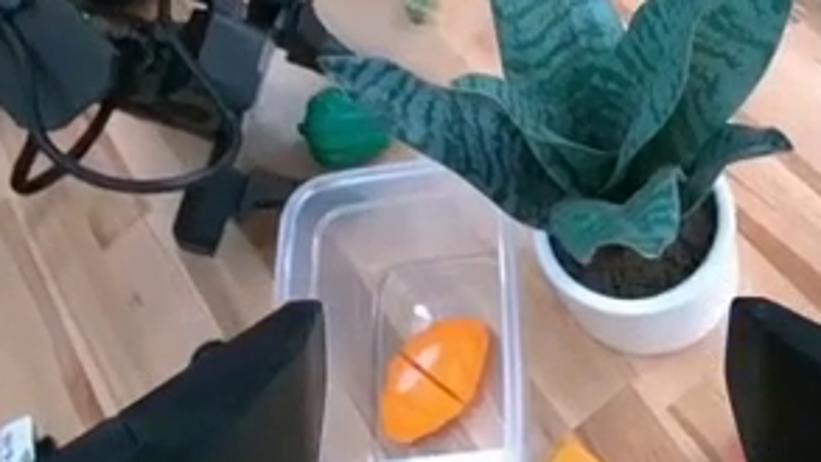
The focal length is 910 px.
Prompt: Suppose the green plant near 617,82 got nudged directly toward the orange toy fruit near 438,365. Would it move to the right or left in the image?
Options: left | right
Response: left

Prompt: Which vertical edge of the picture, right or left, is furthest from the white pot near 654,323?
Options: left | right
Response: left

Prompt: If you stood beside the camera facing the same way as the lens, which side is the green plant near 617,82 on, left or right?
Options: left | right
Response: right

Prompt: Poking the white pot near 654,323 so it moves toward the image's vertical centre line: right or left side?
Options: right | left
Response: right

